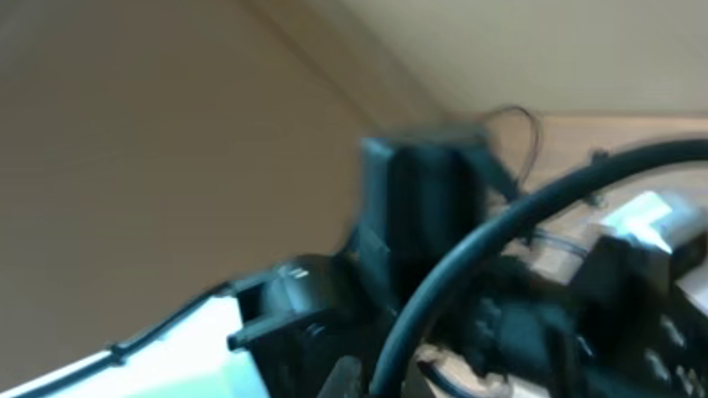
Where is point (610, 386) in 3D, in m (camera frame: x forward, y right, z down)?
(0.244, 0.109, 0.079)

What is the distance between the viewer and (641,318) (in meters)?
0.252

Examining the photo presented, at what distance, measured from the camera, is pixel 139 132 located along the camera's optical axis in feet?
2.815

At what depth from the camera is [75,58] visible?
0.811 m

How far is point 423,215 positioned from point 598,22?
41.6 centimetres

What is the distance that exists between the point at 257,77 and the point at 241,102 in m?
0.047

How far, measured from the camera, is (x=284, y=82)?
92.2 centimetres

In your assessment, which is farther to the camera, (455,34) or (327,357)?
(455,34)

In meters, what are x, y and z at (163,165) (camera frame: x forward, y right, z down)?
(0.877, -0.284, -0.052)

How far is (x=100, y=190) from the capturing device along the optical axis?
85.3 cm

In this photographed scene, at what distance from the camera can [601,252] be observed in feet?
0.853

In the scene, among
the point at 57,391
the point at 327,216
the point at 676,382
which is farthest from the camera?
the point at 327,216

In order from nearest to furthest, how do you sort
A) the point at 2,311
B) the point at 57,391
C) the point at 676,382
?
the point at 676,382
the point at 57,391
the point at 2,311

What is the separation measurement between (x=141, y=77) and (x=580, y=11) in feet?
1.980

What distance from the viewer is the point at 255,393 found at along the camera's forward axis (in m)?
0.270

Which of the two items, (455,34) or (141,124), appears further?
(141,124)

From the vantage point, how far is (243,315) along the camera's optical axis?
0.282 meters

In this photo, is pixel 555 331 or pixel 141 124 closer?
pixel 555 331

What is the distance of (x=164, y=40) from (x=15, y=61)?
0.642ft

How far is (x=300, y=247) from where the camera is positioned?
0.983 meters

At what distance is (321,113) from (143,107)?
0.900 feet

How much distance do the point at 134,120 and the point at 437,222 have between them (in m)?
0.685

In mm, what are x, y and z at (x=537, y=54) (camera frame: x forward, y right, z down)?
(703, 229, -180)
